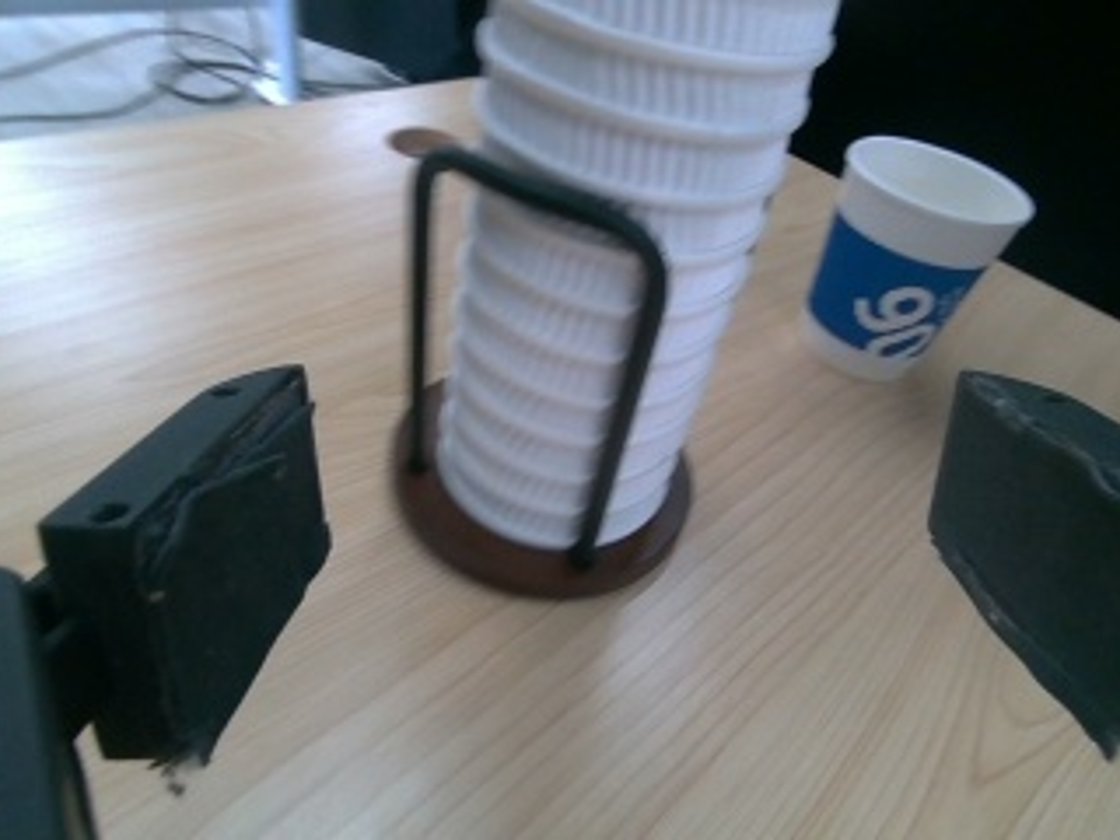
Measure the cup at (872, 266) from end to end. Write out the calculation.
True size ~ 10.7 cm
Edge pixels: (812, 344), (959, 156)
Size in the image = sqrt((959 - 812)**2 + (344 - 156)**2) = 239 px
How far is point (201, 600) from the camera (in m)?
0.073
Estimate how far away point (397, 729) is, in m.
0.198
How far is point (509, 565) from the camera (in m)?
0.232
